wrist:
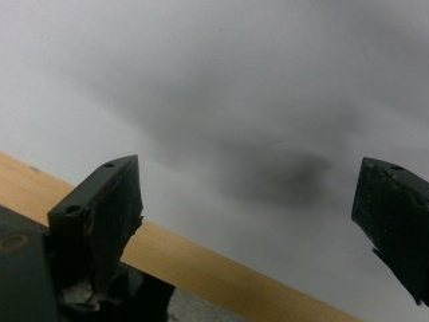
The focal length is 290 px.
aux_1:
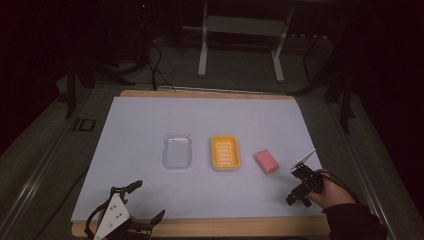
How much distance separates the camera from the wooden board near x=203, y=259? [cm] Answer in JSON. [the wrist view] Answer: {"answer_cm": 16}
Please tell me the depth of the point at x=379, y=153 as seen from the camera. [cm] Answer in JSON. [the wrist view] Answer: {"answer_cm": 12}
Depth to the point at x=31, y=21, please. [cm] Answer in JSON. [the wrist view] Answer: {"answer_cm": 12}
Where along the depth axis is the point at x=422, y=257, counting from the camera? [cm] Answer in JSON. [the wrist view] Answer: {"answer_cm": 7}
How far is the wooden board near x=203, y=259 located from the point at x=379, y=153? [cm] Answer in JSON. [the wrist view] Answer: {"answer_cm": 10}
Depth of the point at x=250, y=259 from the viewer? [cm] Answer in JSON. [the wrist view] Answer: {"answer_cm": 14}
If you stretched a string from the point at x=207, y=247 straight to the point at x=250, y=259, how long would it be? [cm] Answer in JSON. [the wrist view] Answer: {"answer_cm": 2}
